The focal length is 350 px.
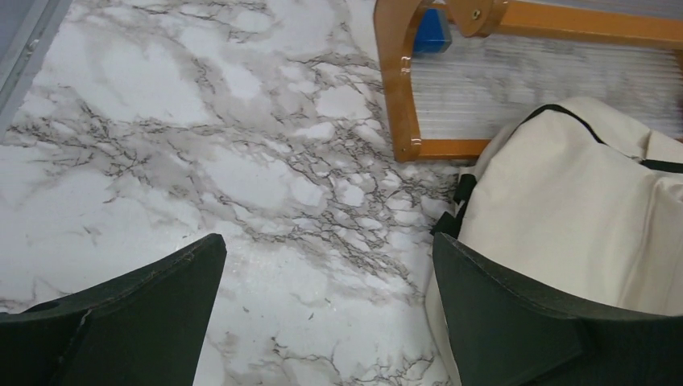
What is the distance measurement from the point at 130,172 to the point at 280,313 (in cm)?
17.4

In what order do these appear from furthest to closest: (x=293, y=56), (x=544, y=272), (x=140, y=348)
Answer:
(x=293, y=56) → (x=544, y=272) → (x=140, y=348)

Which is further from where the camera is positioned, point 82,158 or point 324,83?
point 324,83

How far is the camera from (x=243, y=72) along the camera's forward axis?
34.2cm

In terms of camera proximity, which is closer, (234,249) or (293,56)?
(234,249)

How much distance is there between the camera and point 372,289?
0.321 metres

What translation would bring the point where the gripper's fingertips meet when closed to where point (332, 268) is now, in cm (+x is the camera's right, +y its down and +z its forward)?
(-0.4, 4.6, 16.7)

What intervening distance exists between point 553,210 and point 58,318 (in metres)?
0.334

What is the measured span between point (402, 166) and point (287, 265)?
0.501 ft

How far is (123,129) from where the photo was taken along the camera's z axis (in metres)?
0.301

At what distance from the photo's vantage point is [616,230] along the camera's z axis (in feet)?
1.007

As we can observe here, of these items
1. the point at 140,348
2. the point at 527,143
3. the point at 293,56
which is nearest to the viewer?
the point at 140,348

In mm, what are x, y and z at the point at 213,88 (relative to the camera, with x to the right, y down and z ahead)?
(-125, -103, 330)

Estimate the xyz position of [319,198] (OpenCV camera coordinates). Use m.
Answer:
(-0.024, 0.001, 0.329)

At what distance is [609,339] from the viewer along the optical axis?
0.169ft

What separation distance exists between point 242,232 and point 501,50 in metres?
0.379

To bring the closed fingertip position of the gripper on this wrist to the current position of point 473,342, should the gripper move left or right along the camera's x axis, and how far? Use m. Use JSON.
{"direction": "right", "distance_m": 0.046}

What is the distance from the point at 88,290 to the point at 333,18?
37.5 cm

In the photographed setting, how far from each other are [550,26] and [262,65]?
250 millimetres

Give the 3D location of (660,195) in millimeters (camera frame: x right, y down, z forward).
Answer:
(293, -2, 321)

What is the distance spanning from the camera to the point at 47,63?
0.979 ft

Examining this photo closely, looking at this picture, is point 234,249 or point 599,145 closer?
point 234,249

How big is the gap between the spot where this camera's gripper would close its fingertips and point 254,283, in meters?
0.173

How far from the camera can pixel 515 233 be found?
29.5 centimetres

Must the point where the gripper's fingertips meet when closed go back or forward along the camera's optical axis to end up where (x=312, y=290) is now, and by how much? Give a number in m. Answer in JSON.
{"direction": "forward", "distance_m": 0.159}

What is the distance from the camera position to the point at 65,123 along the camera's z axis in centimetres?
29.0

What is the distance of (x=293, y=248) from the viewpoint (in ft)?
1.025
